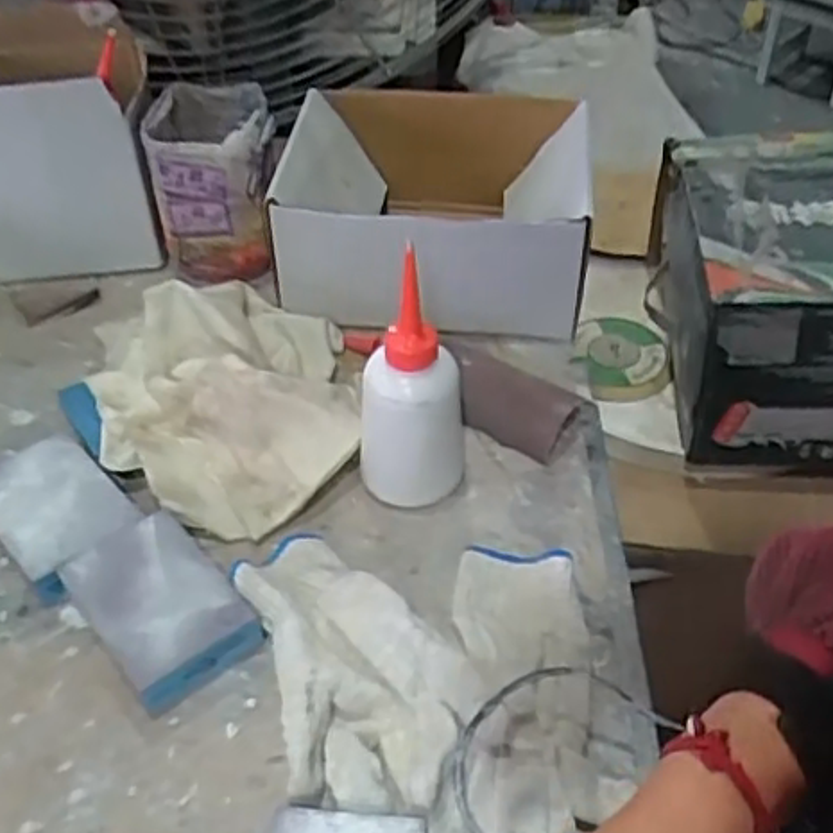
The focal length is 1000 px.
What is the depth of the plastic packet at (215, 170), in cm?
76.1
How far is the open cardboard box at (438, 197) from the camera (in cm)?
74.2
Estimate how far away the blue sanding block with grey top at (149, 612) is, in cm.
54.5
